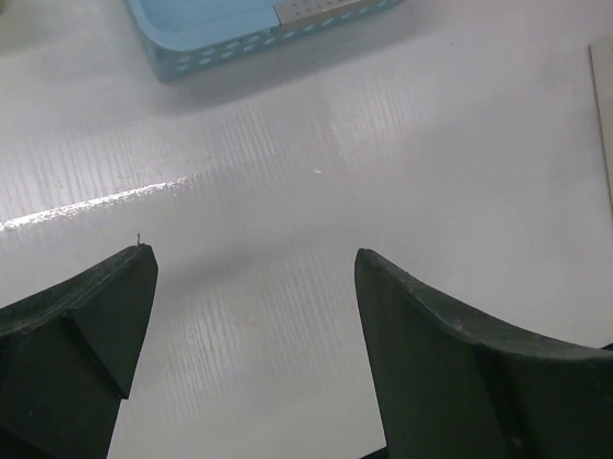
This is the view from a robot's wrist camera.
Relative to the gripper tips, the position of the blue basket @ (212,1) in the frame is higher.
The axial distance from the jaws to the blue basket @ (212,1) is 20.8 cm.
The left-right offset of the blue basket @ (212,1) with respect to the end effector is 3.2 cm to the left.
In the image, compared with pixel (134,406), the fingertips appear higher.
